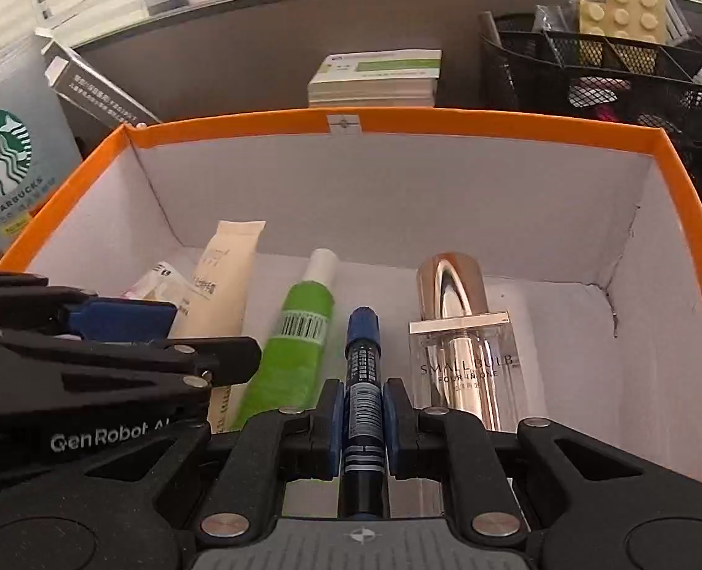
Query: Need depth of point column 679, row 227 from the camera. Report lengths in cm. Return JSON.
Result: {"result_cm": 13.8}
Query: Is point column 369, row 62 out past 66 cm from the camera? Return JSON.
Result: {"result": false}
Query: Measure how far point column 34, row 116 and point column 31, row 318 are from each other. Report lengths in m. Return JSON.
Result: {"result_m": 0.232}
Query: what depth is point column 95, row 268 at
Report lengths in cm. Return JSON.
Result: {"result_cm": 23.9}
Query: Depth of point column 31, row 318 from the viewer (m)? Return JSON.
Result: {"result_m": 0.146}
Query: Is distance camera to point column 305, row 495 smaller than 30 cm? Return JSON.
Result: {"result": true}
